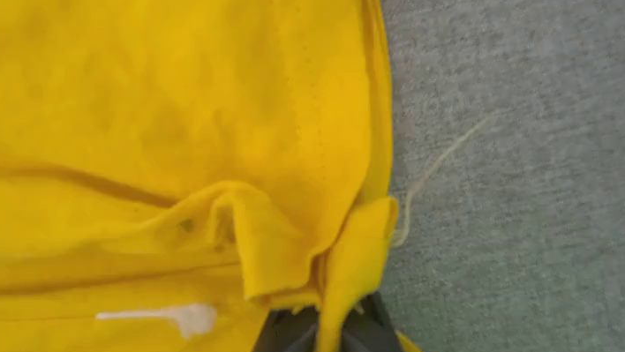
> Using depth, how far is point (x=500, y=175) from point (x=490, y=294)? Round it.
3 cm
> How much distance separates the camera from point (x=490, y=294)? Round it.
10 cm
> Estimate the camera's range to point (x=289, y=213). Round it.
10 cm
